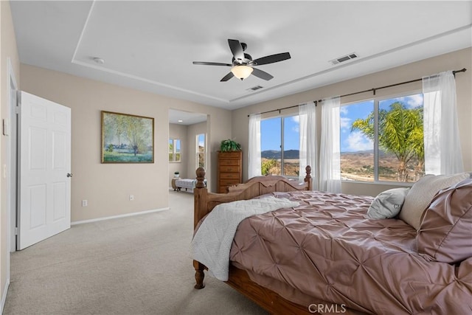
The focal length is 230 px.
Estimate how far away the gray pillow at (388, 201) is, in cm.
179.5
